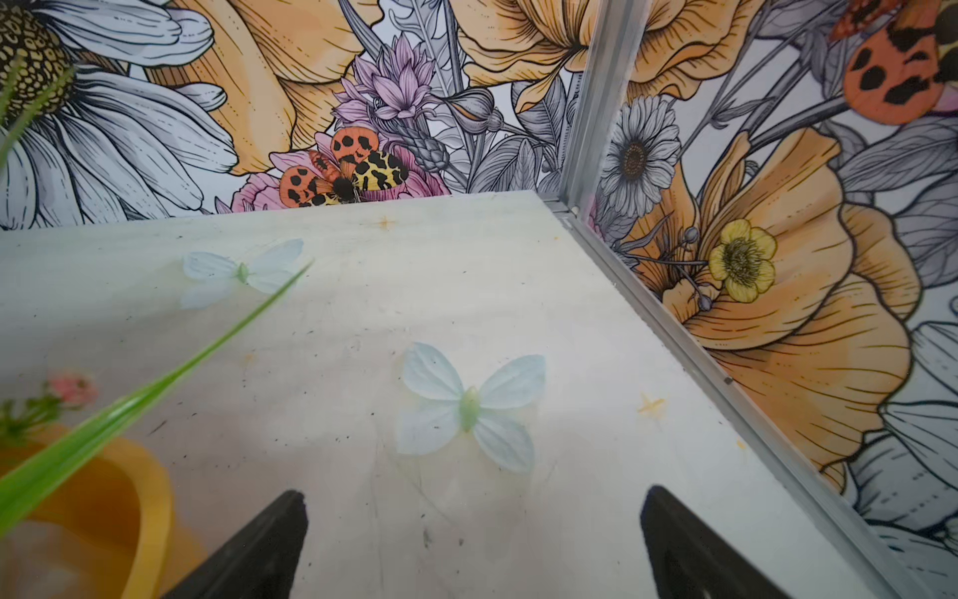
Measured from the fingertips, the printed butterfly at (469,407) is 13 cm away.
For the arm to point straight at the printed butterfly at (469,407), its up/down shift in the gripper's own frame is 6 cm down.
